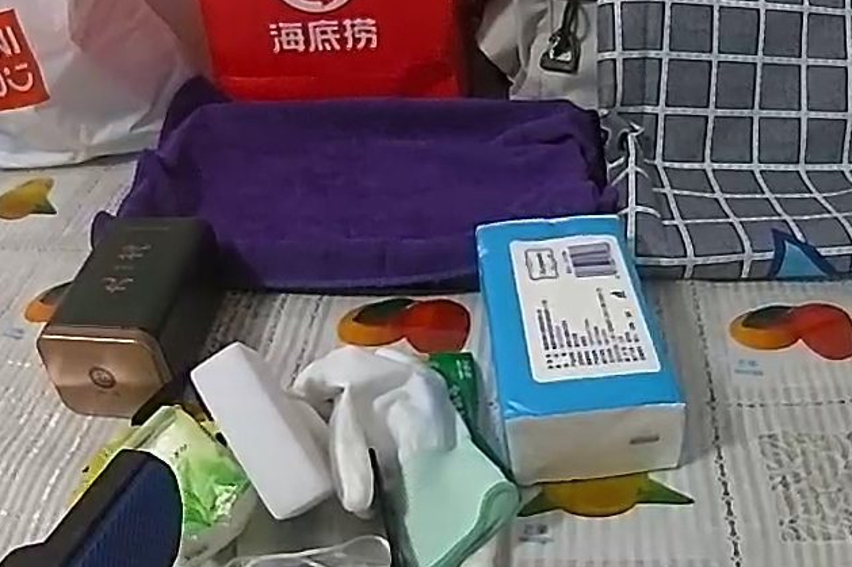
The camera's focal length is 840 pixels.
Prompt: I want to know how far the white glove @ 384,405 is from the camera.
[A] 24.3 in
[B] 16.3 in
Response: B

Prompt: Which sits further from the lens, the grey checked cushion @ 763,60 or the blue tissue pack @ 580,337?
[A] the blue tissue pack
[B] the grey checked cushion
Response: B

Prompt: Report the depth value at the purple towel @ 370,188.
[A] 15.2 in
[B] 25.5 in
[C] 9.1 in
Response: B

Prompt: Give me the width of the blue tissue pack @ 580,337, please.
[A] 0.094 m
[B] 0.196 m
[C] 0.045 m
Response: A

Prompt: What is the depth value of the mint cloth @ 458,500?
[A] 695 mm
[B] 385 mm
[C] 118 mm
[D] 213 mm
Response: B

